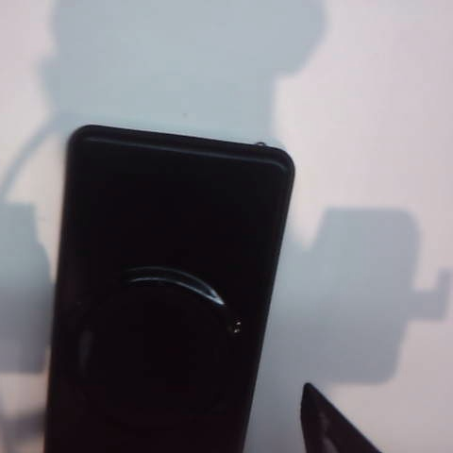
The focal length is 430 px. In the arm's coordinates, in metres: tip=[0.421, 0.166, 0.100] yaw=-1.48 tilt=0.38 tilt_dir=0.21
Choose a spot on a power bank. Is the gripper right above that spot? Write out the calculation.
Power bank: at (166, 302)
Going straight down, the gripper lands at: (151, 320)
Offset right in the picture ≈ 0.005 m
Offset up in the picture ≈ 0.006 m
Picture right, in the arm's axes = (cos(yaw), sin(yaw)) = (cos(-1.48), sin(-1.48)) = (0.091, -0.996)
Picture up, in the arm's axes = (-sin(yaw), cos(yaw)) = (0.996, 0.091)
Move = offset right × picture right + offset up × picture up = 0.005 × (0.091, -0.996) + 0.006 × (0.996, 0.091) = (0.006, -0.004) m
Goal = tip + move = (0.421, 0.166) + (0.006, -0.004) = (0.427, 0.162) m
Length of the move = √(0.006² + (-0.004)²) = 0.007 m
Lined up (within 0.02 m)? 0.007 < 0.02, so yes
